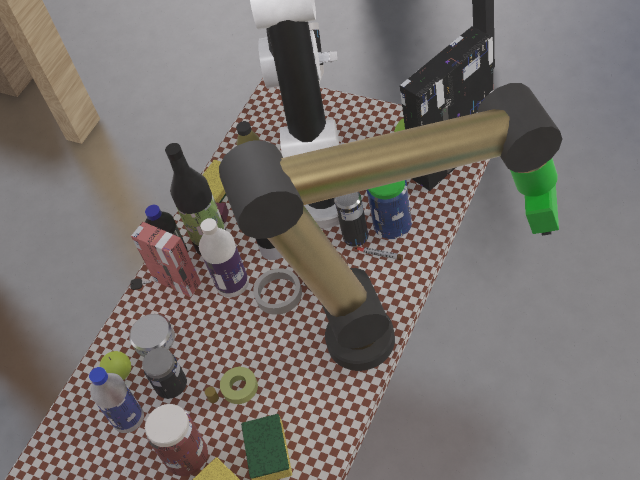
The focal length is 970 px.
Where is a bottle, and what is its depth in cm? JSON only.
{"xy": [191, 195], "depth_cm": 188.3}
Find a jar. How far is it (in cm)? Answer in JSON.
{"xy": [390, 209], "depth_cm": 190.7}
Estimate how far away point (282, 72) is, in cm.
181.3
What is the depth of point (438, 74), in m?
1.855
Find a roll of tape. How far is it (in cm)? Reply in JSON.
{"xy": [271, 277], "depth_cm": 196.9}
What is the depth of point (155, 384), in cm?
180.4
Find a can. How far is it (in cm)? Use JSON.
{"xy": [151, 333], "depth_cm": 190.5}
